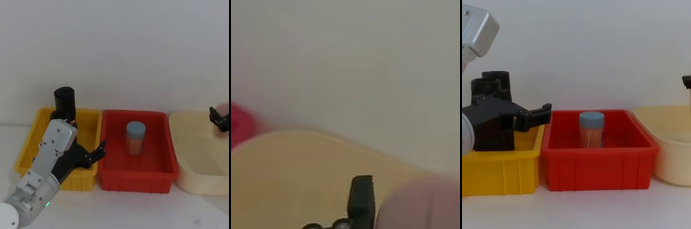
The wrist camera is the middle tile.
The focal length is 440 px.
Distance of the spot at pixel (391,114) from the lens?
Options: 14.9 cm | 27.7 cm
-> 27.7 cm
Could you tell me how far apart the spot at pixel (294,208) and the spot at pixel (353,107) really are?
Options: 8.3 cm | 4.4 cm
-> 8.3 cm
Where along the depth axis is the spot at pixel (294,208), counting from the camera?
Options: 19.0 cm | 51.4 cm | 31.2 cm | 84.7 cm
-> 31.2 cm
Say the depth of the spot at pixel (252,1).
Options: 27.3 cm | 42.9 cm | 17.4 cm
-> 27.3 cm
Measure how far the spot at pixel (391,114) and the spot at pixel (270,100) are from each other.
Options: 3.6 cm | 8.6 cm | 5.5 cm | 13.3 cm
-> 8.6 cm
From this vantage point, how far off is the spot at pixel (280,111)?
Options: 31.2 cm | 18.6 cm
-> 31.2 cm
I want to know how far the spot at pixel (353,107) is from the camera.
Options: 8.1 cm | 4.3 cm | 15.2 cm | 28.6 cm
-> 28.6 cm
